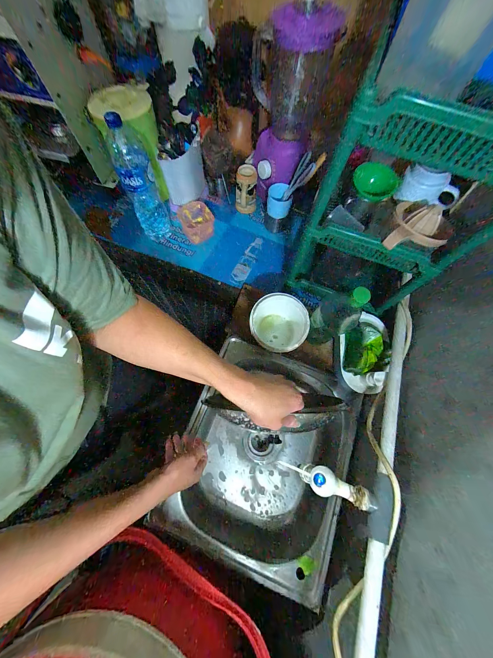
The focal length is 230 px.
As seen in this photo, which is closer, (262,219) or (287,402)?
(287,402)

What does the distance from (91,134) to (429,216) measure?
0.878 metres

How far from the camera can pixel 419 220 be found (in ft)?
1.363

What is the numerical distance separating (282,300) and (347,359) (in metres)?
0.209

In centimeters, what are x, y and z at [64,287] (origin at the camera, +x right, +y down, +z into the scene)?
(-18.9, -4.3, 23.8)

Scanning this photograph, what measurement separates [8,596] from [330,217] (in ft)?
2.337

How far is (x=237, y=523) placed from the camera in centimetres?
62.2

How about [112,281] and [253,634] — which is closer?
[112,281]

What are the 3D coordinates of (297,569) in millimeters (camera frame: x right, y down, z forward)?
(107, 512, 487)

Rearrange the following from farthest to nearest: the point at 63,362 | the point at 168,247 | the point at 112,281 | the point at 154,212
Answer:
the point at 168,247 > the point at 154,212 > the point at 112,281 > the point at 63,362

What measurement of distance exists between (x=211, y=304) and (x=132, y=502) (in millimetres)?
493

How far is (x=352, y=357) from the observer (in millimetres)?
544

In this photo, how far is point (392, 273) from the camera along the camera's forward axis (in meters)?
0.487

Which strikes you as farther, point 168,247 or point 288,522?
point 168,247

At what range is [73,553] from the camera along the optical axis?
0.987 ft

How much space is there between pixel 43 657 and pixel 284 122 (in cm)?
106.6

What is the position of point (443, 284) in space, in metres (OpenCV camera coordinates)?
(0.391, -0.089, 0.455)

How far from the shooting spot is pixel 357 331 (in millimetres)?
567

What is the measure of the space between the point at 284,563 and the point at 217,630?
6.44 inches

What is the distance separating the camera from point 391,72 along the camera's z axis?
0.365 m

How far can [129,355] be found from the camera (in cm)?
34.6

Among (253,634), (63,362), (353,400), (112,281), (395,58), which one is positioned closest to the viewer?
(63,362)

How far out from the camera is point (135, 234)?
74.3cm
